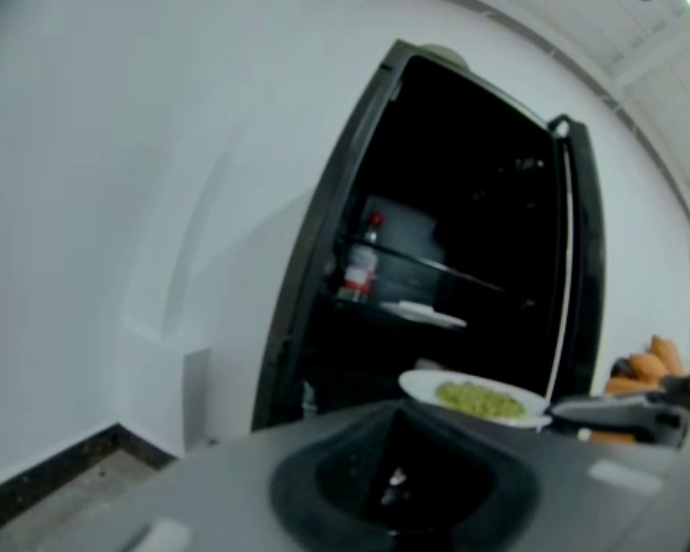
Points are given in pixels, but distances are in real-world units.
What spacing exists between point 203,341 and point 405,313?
55.7 cm

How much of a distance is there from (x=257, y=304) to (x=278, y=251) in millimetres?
148

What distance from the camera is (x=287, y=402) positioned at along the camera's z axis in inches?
7.81

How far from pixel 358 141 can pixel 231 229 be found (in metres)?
0.490

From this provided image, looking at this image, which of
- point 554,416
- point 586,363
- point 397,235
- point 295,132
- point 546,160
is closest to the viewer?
point 554,416

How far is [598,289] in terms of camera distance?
179 mm

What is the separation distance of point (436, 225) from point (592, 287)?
0.407 meters

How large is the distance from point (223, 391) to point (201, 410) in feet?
0.303

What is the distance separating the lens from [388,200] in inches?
21.83

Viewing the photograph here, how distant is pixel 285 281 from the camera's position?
21.3 cm

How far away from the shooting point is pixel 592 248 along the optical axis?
19.3 cm

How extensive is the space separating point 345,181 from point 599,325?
1.233 feet

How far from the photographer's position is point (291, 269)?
0.214 m

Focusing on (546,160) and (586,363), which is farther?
(546,160)

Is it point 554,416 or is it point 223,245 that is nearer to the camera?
point 554,416

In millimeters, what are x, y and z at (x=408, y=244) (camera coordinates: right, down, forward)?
(161, -83, 547)

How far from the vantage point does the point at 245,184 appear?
2.021 ft

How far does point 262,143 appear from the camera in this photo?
2.066ft

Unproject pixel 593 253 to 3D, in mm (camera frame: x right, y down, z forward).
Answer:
(344, -42, 191)

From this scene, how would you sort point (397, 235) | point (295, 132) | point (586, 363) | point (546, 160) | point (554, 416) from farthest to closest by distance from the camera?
1. point (295, 132)
2. point (397, 235)
3. point (546, 160)
4. point (586, 363)
5. point (554, 416)

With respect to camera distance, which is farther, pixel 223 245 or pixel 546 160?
pixel 223 245

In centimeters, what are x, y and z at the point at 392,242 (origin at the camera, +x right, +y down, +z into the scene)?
(11.8, -8.5, 54.5)

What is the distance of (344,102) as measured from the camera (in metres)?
0.659
